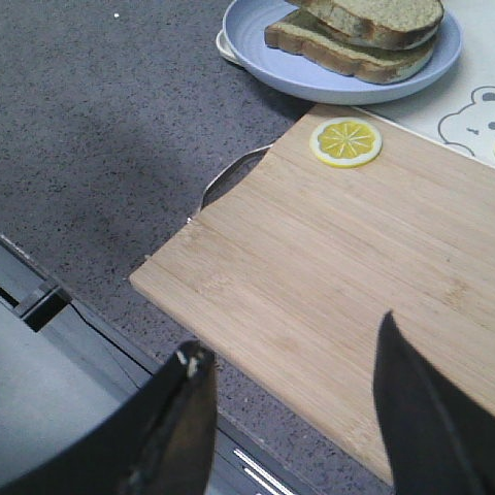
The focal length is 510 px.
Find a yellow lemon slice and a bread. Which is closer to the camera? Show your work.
Yellow lemon slice: at (342, 141), depth ≈ 41.8 cm
Bread: at (299, 35), depth ≈ 47.8 cm
Compare the depths: 41.8 < 47.8
Answer: yellow lemon slice
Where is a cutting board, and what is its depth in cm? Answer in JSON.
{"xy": [492, 270], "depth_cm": 34.1}
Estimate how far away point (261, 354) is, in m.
0.314
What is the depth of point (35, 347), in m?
1.279
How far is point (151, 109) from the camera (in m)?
0.487
